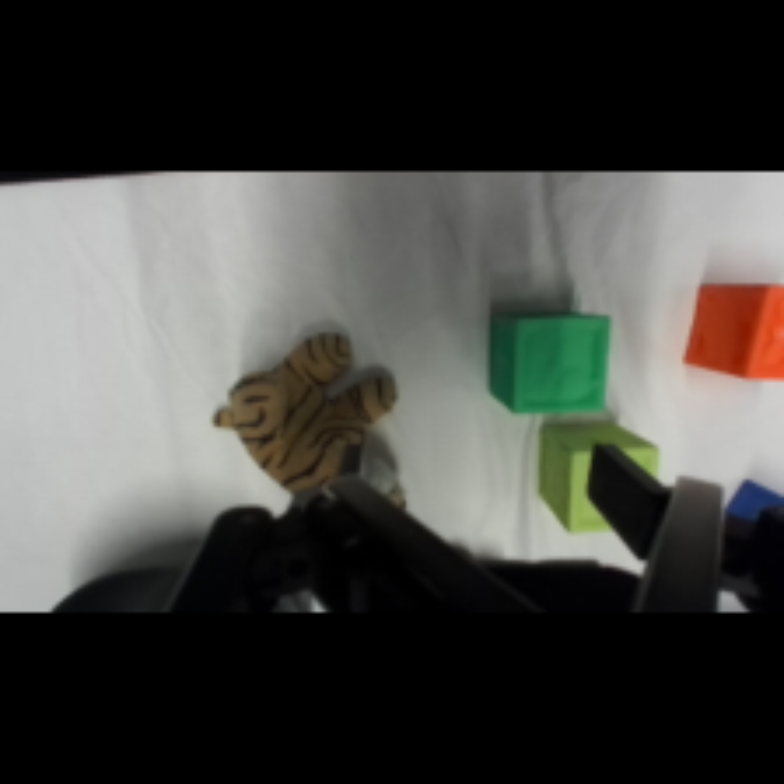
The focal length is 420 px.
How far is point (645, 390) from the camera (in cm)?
30.5
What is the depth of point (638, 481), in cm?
12.2
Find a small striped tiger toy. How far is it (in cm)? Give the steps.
Location: (306, 418)
Endpoints: (259, 463), (352, 350)
Span in the image = √((352 − 259)² + (463 − 350)²) = 146 px
Real span ≈ 9.2 cm
Depth = focal length × real span / span in the image = 420 × 9.2 / 146 = 26.5 cm
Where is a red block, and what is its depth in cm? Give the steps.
Location: (740, 327)
Endpoints: (733, 285), (733, 372)
Span in the image = 372 − 285 = 87 px
Real span ≈ 5.5 cm
Depth = focal length × real span / span in the image = 420 × 5.5 / 87 = 26.6 cm
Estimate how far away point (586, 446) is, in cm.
27.2
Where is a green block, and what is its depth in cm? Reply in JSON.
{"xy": [551, 358], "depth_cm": 24.7}
